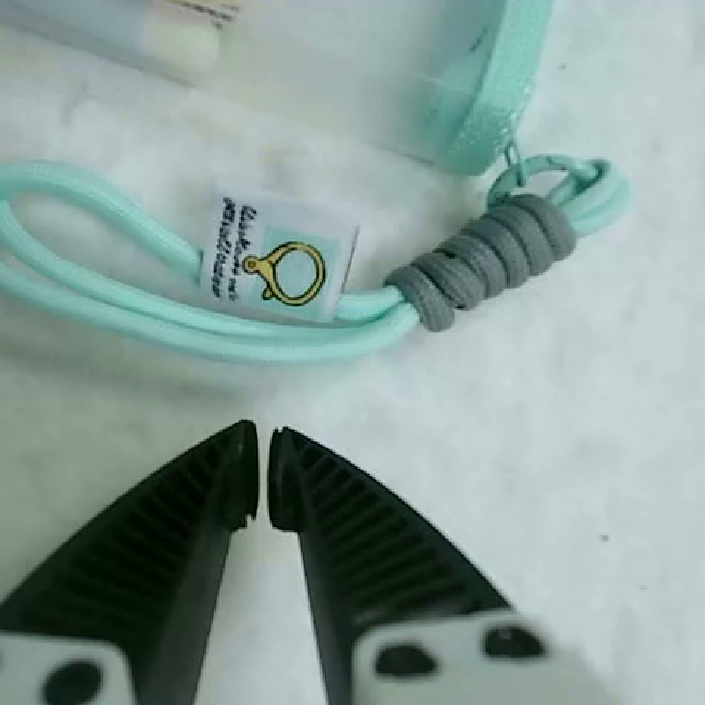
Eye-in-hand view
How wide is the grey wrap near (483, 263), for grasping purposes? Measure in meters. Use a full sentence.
From the image, the width of the grey wrap near (483, 263) is estimated at 0.017 meters.
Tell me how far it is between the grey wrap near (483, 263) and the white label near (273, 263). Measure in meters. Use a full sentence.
The 3D distance between the grey wrap near (483, 263) and the white label near (273, 263) comes to 0.045 meters.
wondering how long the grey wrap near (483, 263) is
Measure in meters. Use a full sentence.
At full length, the grey wrap near (483, 263) measures close to 0.036 meters.
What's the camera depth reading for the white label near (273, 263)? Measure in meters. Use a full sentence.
The distance between the camera and the white label near (273, 263) comes out to 0.144 meters.
